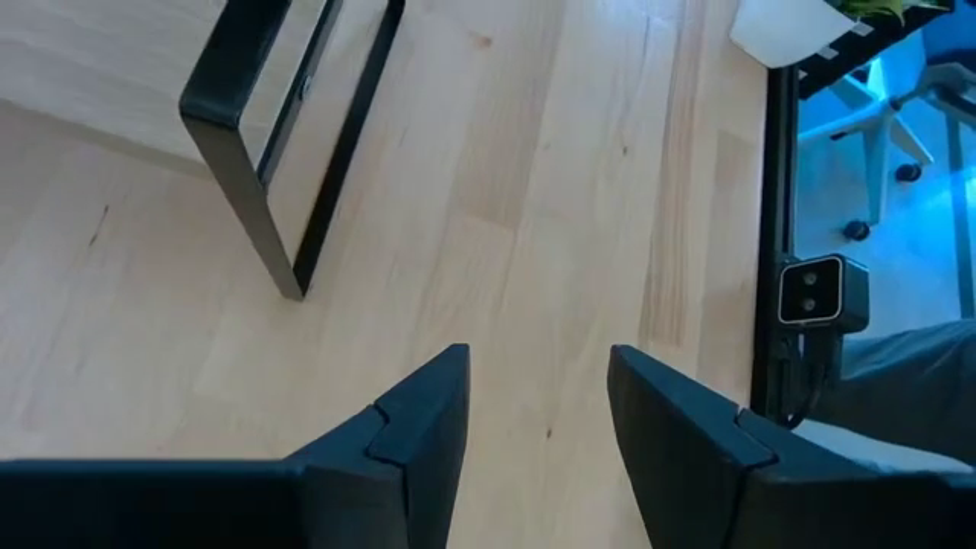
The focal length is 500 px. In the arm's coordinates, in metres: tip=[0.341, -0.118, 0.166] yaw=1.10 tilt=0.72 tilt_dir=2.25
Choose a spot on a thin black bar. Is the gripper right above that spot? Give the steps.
Thin black bar: pixel (224, 75)
Where the gripper would land: (407, 403)
Error right in the picture ≈ -0.069 m
Error up in the picture ≈ 0.052 m
Picture right, in the arm's axes = (cos(yaw), sin(yaw)) = (cos(1.10), sin(1.10)) = (0.454, 0.891)
Picture up, in the arm's axes = (-sin(yaw), cos(yaw)) = (-0.891, 0.454)
Move = error right * picture right + error up * picture up = -0.069 * (0.454, 0.891) + 0.052 * (-0.891, 0.454) = (-0.078, -0.038) m
Goal = tip + move = (0.341, -0.118) + (-0.078, -0.038) = (0.263, -0.156) m
Length of the move = sqrt((-0.078)^2 + (-0.038)^2) = 0.087 m
Lined up (within 0.02 m)? 0.087 >= 0.02, so no
